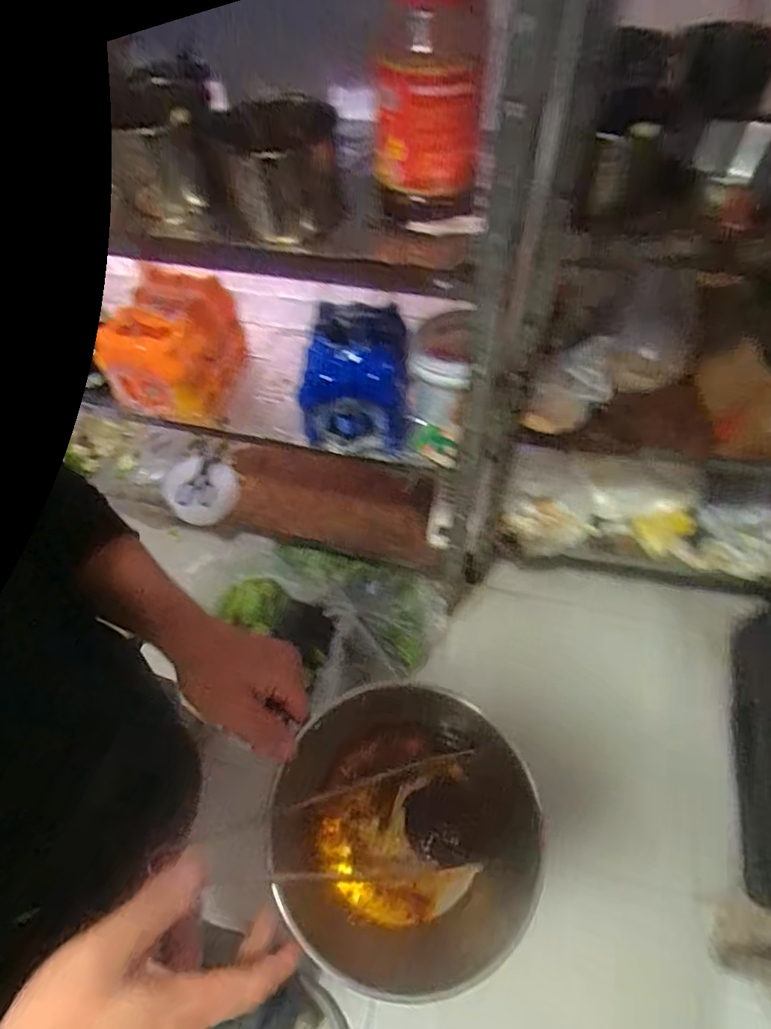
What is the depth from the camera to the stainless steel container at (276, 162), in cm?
67.2
